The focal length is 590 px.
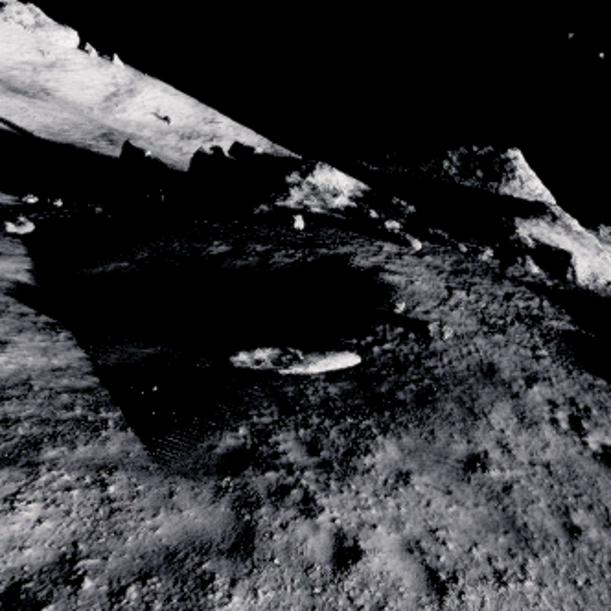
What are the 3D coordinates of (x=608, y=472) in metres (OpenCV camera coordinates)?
(6.09, 3.31, 10.71)

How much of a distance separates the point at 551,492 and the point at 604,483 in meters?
1.81

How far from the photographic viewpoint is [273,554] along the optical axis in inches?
227

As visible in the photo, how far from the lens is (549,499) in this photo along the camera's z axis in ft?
29.1

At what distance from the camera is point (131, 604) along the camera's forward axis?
4.76m

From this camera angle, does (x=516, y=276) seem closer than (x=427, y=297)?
No

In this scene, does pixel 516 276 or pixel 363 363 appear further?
pixel 516 276

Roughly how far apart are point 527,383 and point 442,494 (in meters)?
7.25

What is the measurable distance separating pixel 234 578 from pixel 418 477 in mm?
3957

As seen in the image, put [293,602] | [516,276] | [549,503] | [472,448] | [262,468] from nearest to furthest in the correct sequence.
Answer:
[293,602], [262,468], [549,503], [472,448], [516,276]

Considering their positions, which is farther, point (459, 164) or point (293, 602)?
point (459, 164)

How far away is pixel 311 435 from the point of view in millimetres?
8829

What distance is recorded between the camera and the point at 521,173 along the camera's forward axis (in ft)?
156

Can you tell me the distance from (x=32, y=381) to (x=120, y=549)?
4.01 meters

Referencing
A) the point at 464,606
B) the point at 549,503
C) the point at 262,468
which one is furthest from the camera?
the point at 549,503

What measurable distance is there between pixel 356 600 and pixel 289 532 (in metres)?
1.11

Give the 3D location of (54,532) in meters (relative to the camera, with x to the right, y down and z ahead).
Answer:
(-2.18, 2.04, 5.36)

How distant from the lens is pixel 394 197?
3394cm

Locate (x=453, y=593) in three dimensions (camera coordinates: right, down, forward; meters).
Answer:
(1.63, 3.16, 5.92)

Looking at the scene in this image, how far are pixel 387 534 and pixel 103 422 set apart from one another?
12.6 ft

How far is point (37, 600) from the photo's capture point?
4634mm

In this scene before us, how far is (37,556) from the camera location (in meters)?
5.06

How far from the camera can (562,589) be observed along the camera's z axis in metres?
6.55
